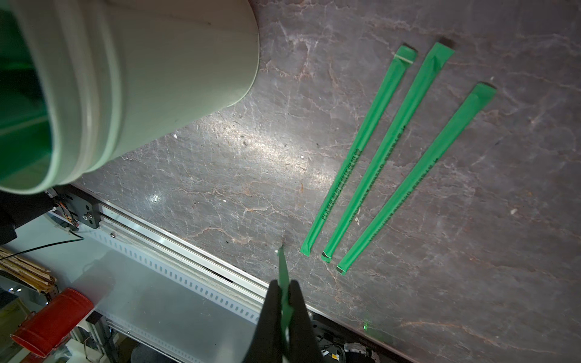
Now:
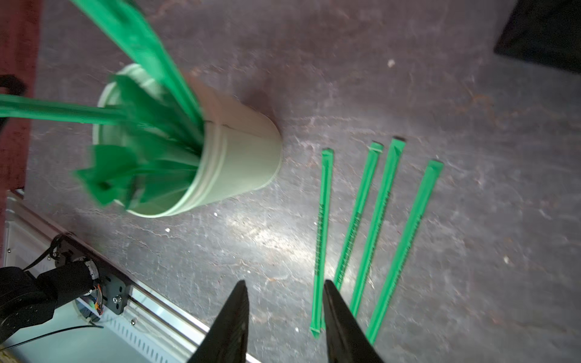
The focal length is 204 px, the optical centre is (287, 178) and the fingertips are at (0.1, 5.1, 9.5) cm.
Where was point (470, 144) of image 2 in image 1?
[551, 62]
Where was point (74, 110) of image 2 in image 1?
out of view
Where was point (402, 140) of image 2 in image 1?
[449, 46]
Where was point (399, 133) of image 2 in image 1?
[449, 31]
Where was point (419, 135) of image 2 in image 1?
[479, 38]
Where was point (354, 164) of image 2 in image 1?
[366, 81]
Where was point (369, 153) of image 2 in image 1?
[392, 64]
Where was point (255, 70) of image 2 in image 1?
out of view
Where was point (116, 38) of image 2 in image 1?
out of view
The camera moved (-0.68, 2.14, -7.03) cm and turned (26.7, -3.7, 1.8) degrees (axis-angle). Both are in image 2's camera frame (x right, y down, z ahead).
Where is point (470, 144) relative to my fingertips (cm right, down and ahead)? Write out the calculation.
Same point in image 1: (551, 62)
Lens distortion: small
Without the rotation = (551, 62) rotated by (-26.7, 3.7, -1.8) degrees = (543, 156)
Parallax in x = 543 - 470 = 73 px
Pixels from centre = 543 - 287 = 256 px
Depth = (focal length × move right - pixels from centre × move ahead) / parallax = (204 × (-0.68) - 256 × (-7.03)) / 73 = (-138.72 - (-1799.68)) / 73 = 1660.96 / 73 = 22.8 cm
Right of the camera ≈ 20.6 cm
Down from the camera ≈ -3.5 cm
From the fingertips = (right, down, depth) - fingertips = (20.6, -3.5, 22.8) - (0.1, 5.1, 9.5) = (20.5, -8.6, 13.3) cm
Between the fingers? no
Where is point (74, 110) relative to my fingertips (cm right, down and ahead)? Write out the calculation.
Same point in image 1: out of view, so can't triangulate
Depth ≈ 11.9 cm
Right of the camera ≈ -12.5 cm
Down from the camera ≈ -3.7 cm
From the fingertips = (right, down, depth) - fingertips = (-12.5, -3.7, 11.9) - (0.1, 5.1, 9.5) = (-12.6, -8.8, 2.4) cm
Between the fingers? no
